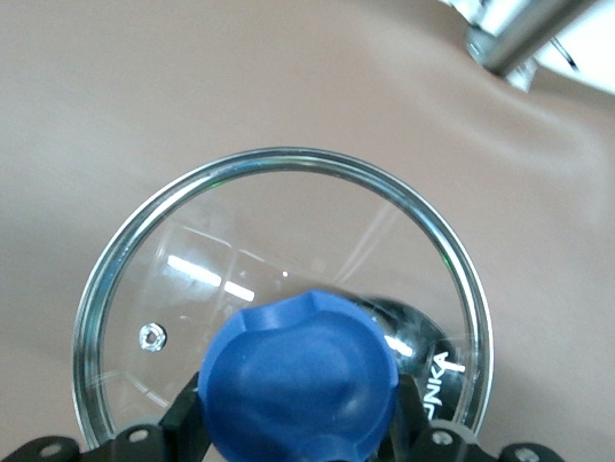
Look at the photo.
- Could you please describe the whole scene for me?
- A round transparent lid with a small metal vent lies over a smooth beige surface, with bright light reflections on the glass. At the bottom, a rounded blue piece and dark parts of the gripper cover part of the lid, and a dark shape with white lettering is visible at the lower right of the lid. A metallic bar and a bright area appear in the top right corner.
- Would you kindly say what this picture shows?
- It shows a round, clear glass lid with a rim and a small metal vent, partly covered by a blue object at the bottom of the view, against a plain beige surface.
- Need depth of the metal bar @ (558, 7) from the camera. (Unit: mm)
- Approximately 366mm
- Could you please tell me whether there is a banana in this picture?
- No, there is no banana in this picture.
